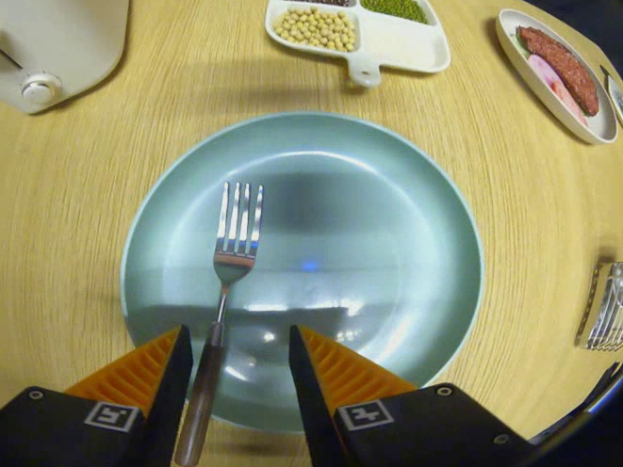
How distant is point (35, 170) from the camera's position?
0.19 meters

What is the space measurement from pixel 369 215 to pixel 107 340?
0.21 meters

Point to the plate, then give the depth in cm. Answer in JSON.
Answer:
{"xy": [385, 233], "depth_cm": 18.9}

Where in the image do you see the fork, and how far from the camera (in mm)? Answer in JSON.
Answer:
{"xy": [224, 289], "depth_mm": 177}

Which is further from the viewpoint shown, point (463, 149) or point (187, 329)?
point (463, 149)

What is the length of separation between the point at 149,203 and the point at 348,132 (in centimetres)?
12.8

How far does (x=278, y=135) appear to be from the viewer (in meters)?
0.18

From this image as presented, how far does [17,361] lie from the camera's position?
0.547ft

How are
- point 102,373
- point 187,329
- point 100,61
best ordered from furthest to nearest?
1. point 100,61
2. point 187,329
3. point 102,373

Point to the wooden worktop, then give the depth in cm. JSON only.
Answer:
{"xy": [55, 233], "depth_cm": 18.3}

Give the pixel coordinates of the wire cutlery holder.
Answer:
[622,301]

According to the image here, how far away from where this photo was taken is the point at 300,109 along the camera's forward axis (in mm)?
208

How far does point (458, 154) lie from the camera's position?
212 millimetres

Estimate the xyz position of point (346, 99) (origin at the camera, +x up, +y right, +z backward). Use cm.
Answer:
(11.4, 3.1, -21.2)

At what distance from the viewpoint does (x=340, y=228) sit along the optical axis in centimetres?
18.9

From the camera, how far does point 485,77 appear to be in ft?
0.74

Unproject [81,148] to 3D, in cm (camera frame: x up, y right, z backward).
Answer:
(7.9, -18.6, -19.3)

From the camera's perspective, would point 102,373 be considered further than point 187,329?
No

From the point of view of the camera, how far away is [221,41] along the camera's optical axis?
0.703ft

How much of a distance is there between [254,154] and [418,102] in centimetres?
14.2

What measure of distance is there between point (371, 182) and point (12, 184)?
12.37 inches
